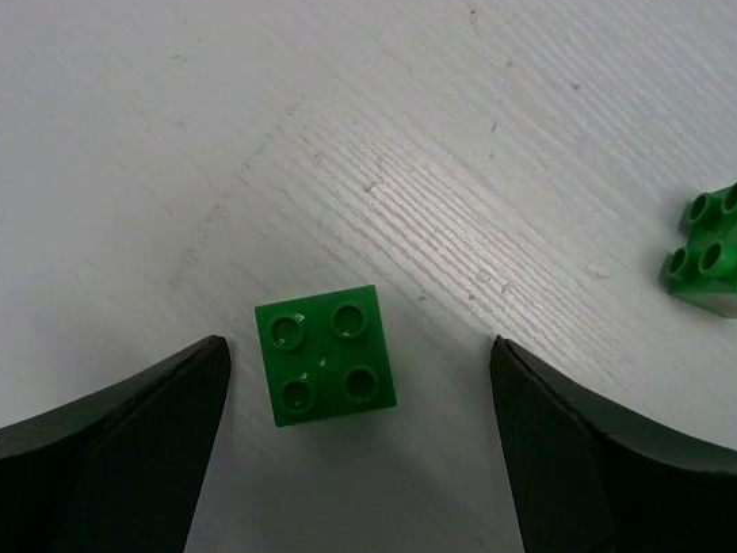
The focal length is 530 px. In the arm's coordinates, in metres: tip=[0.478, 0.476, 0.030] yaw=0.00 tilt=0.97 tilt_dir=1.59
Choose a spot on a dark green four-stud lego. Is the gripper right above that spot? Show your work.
Dark green four-stud lego: at (323, 342)
Going straight down, the gripper lands at: (360, 351)
Offset right in the image ≈ -0.008 m
Offset up in the image ≈ 0.003 m
Image right, in the arm's axes = (cos(yaw), sin(yaw)) = (cos(0.00), sin(0.00)) = (1.000, 0.000)
Image up, in the arm's axes = (-sin(yaw), cos(yaw)) = (0.000, 1.000)
Move = offset right × image right + offset up × image up = -0.008 × (1.000, 0.000) + 0.003 × (0.000, 1.000) = (-0.008, 0.003) m
Target = tip + move = (0.478, 0.476) + (-0.008, 0.003) = (0.470, 0.479) m
Distance to move = √((-0.008)² + 0.003²) = 0.009 m
Lined up (within 0.02 m)? 0.009 < 0.02, so yes
